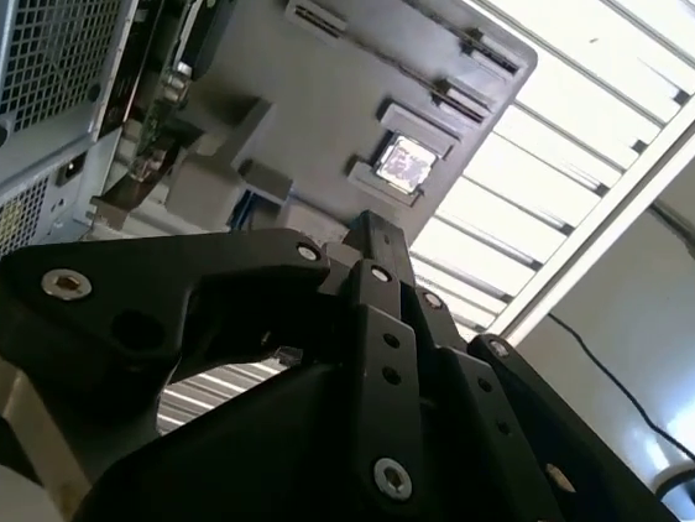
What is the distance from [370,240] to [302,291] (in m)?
0.040

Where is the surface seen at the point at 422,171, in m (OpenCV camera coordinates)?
(0.053, -0.064, 0.345)

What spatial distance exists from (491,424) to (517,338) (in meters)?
0.389

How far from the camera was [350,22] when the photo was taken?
1.000ft

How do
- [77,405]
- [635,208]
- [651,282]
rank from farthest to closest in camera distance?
[651,282] > [635,208] > [77,405]

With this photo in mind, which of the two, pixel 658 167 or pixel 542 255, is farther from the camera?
pixel 542 255

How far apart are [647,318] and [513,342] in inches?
41.78

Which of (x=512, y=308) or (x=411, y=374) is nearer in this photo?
(x=411, y=374)

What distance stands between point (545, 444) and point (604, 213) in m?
0.337

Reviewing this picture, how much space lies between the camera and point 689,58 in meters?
0.318

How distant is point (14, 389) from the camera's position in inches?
2.77

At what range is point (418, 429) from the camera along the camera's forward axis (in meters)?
0.072

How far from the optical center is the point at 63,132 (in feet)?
0.855

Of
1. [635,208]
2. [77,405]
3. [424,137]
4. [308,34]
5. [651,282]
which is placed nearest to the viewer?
[77,405]

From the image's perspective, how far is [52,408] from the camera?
0.066m

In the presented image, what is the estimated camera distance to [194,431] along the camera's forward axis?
0.066 metres

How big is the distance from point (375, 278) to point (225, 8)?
214 millimetres

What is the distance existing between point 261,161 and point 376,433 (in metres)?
0.311

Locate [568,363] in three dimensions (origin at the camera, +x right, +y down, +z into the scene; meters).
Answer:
(0.650, 0.300, 1.423)

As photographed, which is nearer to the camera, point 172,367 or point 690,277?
point 172,367

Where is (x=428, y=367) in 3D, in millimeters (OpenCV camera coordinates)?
(17, 22, 100)

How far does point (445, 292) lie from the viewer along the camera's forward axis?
1.392 ft

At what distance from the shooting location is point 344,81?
12.75 inches
